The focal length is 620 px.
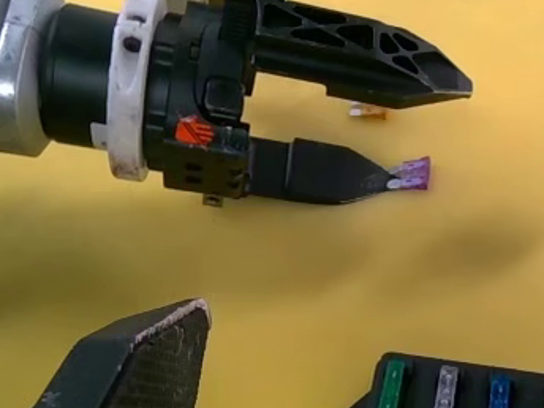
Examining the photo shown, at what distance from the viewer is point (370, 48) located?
0.221 meters

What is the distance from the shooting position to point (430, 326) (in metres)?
0.214

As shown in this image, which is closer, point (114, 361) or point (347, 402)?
point (114, 361)

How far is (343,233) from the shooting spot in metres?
0.253

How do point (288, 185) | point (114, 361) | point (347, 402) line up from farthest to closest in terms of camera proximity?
1. point (288, 185)
2. point (347, 402)
3. point (114, 361)

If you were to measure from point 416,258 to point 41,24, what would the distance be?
153mm

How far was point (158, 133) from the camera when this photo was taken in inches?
8.49

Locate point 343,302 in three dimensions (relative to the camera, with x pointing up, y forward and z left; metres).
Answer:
(-0.036, 0.228, -0.027)

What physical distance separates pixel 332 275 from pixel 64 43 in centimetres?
12.1

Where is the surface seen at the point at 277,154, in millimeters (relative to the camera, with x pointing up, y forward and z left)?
(22, 285, -4)

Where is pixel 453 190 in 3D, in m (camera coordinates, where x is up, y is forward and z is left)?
(0.006, 0.261, -0.077)

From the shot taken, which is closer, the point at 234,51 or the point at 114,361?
the point at 114,361

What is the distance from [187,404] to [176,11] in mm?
176

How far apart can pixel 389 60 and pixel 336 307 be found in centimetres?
8.9

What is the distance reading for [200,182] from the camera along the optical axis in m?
0.227

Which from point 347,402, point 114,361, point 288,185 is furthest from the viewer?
point 288,185

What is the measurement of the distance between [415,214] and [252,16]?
10.1 cm

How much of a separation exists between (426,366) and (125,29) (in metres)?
0.141

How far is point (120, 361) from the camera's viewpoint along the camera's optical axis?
74 mm

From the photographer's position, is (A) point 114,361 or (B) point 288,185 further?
(B) point 288,185

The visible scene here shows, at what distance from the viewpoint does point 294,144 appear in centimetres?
28.7

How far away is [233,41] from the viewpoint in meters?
0.213

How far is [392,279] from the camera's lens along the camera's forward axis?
0.760 ft
